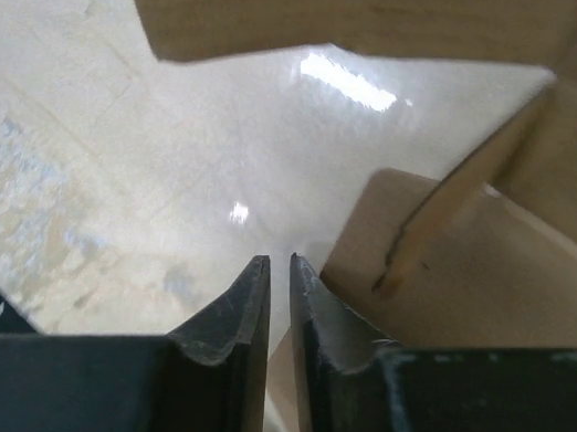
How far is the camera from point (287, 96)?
6.83 inches

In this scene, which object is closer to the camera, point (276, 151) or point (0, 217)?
point (276, 151)

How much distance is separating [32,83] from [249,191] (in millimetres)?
143

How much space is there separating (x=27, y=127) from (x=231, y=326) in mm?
199

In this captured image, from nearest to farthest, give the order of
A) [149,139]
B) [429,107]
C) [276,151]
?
1. [429,107]
2. [276,151]
3. [149,139]

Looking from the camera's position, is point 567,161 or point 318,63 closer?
point 567,161

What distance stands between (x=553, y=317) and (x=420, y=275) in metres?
0.041

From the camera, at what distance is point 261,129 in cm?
17.7

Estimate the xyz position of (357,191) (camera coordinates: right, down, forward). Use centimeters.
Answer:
(2.6, -0.9, 16.3)

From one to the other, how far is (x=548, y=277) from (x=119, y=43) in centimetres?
20.4

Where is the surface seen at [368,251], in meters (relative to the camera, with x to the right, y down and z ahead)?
(0.029, 0.013, 0.158)

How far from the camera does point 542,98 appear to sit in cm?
13.7

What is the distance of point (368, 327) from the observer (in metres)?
0.088

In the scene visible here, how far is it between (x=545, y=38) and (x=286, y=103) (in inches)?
3.56

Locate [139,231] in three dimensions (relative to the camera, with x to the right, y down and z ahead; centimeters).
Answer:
(-6.9, 0.7, 19.9)

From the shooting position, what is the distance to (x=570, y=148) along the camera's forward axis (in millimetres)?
133

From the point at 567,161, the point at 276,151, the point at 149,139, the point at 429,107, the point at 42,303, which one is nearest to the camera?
the point at 567,161

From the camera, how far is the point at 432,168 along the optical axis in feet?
0.501

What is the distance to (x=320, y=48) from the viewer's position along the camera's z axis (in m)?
0.169

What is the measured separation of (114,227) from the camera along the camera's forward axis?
0.672 feet

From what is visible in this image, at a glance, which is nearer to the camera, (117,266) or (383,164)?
(383,164)

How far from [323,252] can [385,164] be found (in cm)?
4.0

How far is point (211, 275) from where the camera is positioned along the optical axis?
7.29 inches
